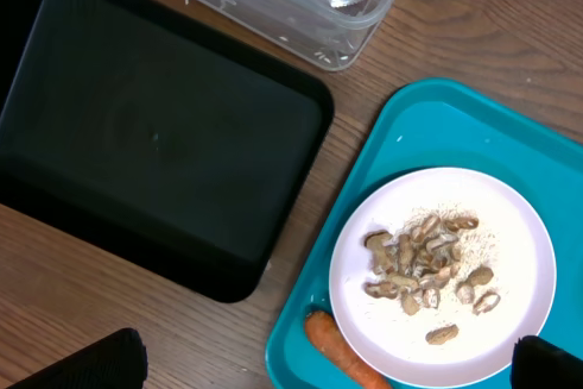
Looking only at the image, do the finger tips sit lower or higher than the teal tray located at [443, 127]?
lower
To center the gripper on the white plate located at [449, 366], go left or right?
right
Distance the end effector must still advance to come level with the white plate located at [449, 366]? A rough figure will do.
17 cm
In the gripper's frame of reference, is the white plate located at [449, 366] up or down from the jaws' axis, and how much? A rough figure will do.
down 19 cm
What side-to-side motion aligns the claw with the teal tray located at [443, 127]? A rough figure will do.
right 9 cm
